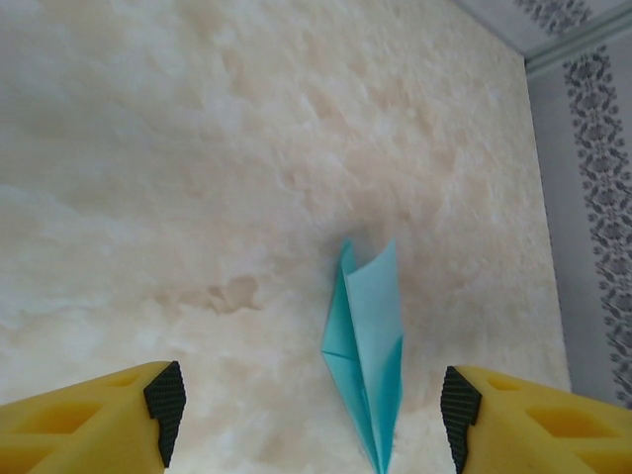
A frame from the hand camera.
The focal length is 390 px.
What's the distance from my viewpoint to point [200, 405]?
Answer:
Relative to the camera, point [200, 405] sits at a depth of 251 millimetres.
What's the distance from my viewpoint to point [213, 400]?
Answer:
Relative to the camera, point [213, 400] sits at a depth of 257 millimetres.
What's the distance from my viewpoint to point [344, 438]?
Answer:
Relative to the camera, point [344, 438] sits at a depth of 320 millimetres.
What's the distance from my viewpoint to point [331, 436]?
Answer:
Relative to the camera, point [331, 436] sits at a depth of 312 millimetres.
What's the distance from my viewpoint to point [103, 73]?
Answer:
Relative to the camera, point [103, 73] sits at a depth of 247 millimetres.
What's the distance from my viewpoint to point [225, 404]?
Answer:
Relative to the camera, point [225, 404] sits at a depth of 262 millimetres.
